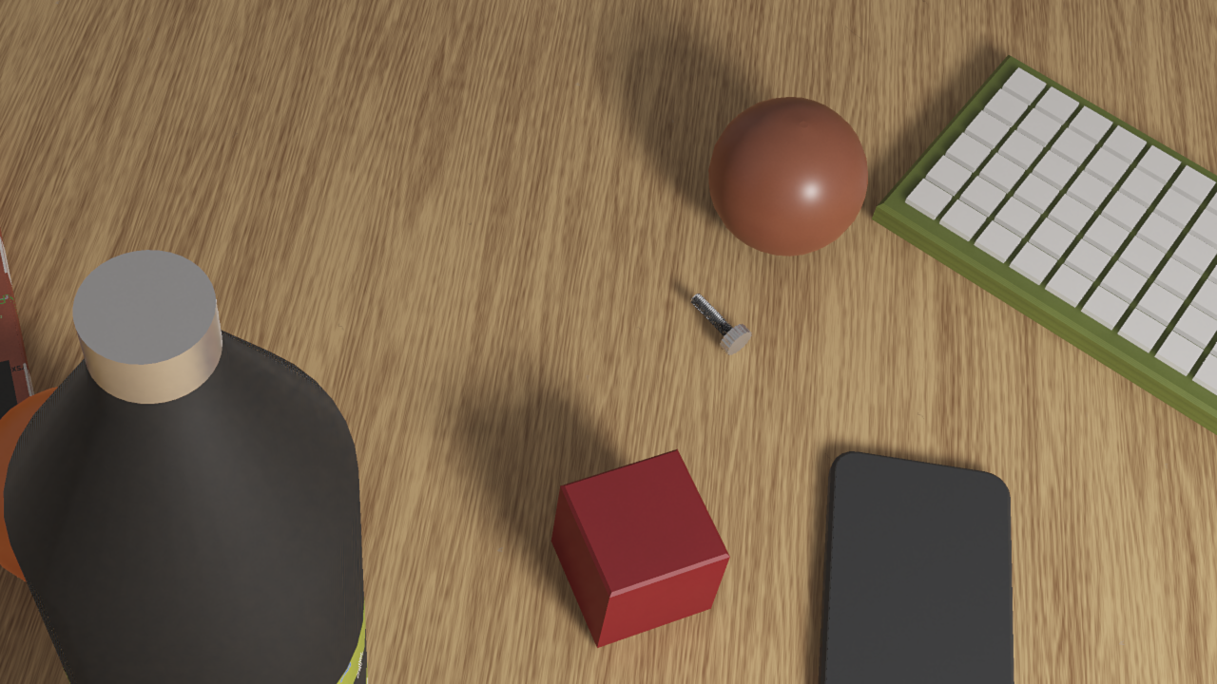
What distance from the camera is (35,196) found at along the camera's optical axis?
0.753 meters

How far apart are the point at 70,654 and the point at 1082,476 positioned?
457 millimetres

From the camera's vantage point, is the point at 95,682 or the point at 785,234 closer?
the point at 95,682

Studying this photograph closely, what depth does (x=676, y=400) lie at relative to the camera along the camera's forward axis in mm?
729

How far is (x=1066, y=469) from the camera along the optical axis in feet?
2.395

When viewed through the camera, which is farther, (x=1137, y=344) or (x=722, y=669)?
(x=1137, y=344)

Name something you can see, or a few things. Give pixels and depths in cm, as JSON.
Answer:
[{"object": "bolt", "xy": [729, 333], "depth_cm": 73.5}, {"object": "cube", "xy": [638, 547], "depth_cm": 63.2}]

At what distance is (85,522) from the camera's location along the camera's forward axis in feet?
1.273

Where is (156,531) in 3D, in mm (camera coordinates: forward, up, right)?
(385, -44, -104)

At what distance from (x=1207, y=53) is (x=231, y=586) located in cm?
66.6

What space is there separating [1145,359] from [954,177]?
0.123 m

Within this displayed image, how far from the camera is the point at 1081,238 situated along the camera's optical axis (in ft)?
2.575

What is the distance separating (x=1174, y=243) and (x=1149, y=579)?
0.174m

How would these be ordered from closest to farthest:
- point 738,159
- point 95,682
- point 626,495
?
point 95,682 < point 626,495 < point 738,159

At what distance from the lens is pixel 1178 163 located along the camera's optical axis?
0.814 m

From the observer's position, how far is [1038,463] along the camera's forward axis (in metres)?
0.730

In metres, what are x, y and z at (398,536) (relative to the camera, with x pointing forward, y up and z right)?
(0.679, -0.079, -0.085)

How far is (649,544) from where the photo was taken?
0.633 metres
